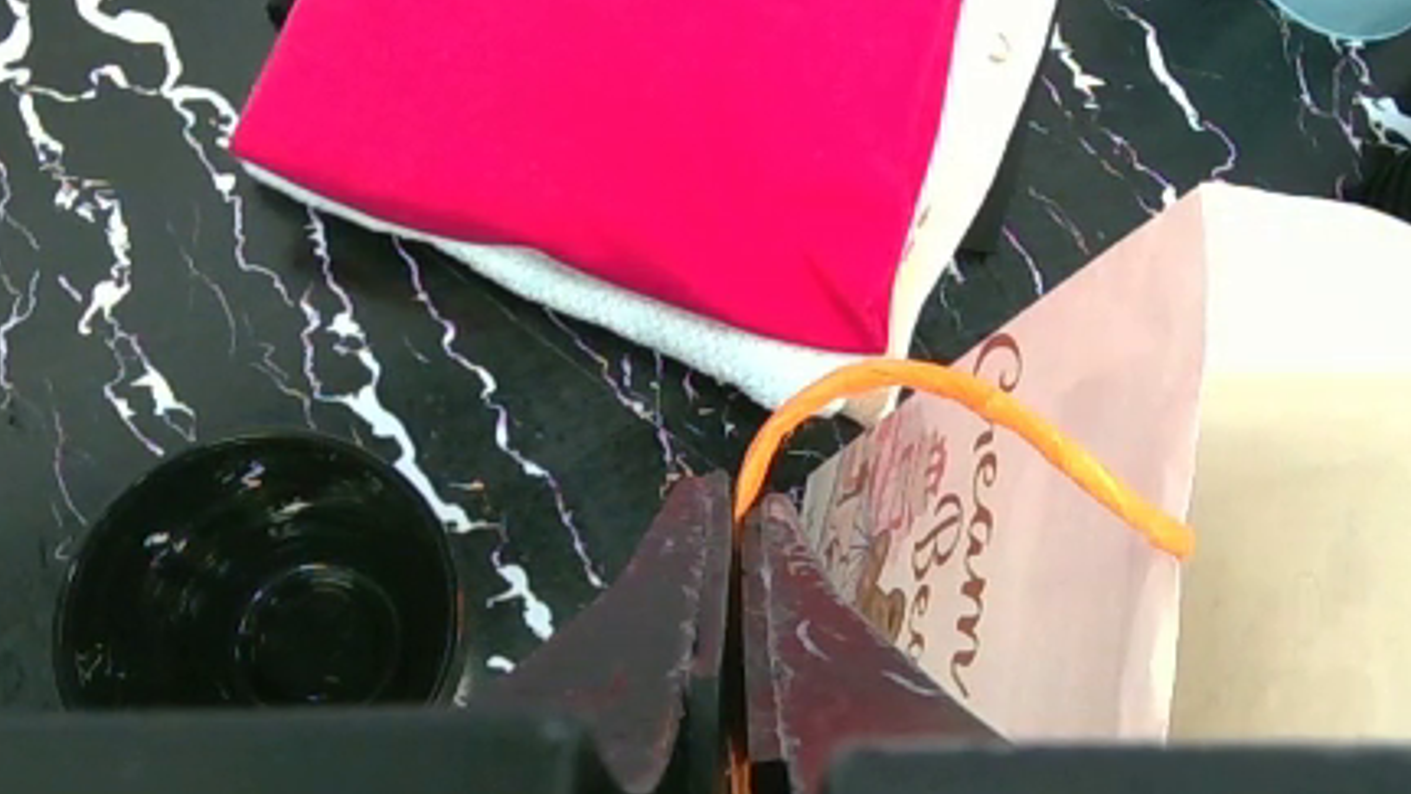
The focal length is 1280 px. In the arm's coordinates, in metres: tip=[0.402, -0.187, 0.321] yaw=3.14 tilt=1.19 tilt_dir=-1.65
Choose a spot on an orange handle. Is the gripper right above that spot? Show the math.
Orange handle: pixel (1066, 459)
Going straight down, the gripper lands at: (582, 687)
Error right in the picture ≈ 0.060 m
Error up in the picture ≈ 0.021 m
Picture right, in the arm's axes = (cos(yaw), sin(yaw)) = (cos(3.14), sin(3.14)) = (-1.000, 0.002)
Picture up, in the arm's axes = (-sin(yaw), cos(yaw)) = (-0.002, -1.000)
Move = error right · picture right + error up · picture up = 0.060 · (-1.000, 0.002) + 0.021 · (-0.002, -1.000) = (-0.060, -0.021) m
Target = tip + move = (0.402, -0.187) + (-0.060, -0.021) = (0.342, -0.208) m
Distance to move = √((-0.060)² + (-0.021)²) = 0.064 m
Lined up (within 0.02 m)? 0.064 ≥ 0.02, so no
